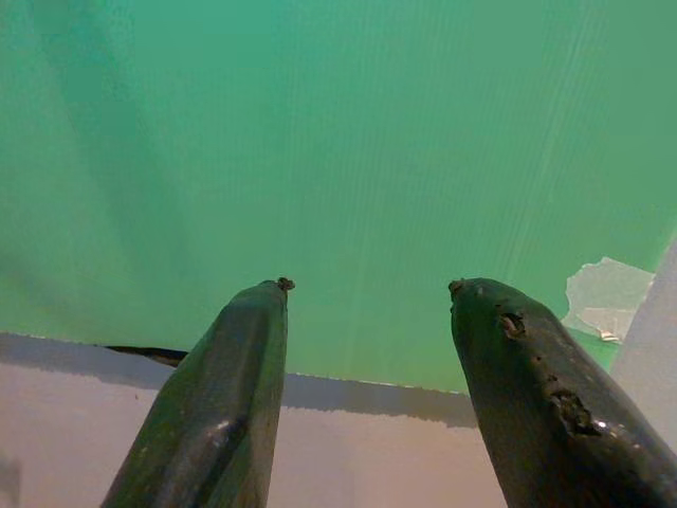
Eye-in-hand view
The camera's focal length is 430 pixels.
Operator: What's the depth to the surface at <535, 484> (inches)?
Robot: It's about 2.6 inches away.
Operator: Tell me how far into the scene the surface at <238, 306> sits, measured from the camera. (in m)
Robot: 0.079 metres from the camera.
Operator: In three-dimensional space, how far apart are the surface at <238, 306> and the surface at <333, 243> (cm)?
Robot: 12.9 centimetres or so.
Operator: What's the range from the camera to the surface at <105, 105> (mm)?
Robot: About 189 millimetres.
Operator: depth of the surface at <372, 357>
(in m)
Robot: The camera is 0.232 metres from the surface at <372, 357>.
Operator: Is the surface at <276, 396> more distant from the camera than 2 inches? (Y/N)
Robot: Y
